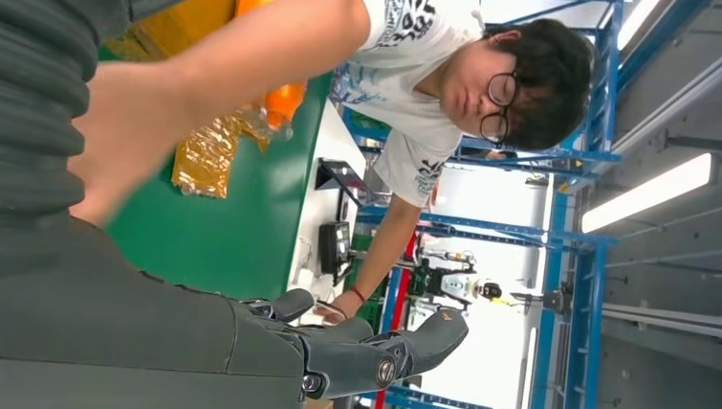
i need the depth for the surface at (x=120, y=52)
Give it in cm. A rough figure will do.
roughly 37 centimetres
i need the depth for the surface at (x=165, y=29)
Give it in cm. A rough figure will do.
roughly 41 centimetres
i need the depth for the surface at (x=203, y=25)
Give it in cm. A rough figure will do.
roughly 47 centimetres
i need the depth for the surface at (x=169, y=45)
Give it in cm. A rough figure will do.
roughly 42 centimetres
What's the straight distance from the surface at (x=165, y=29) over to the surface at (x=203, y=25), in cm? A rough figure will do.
roughly 7 centimetres
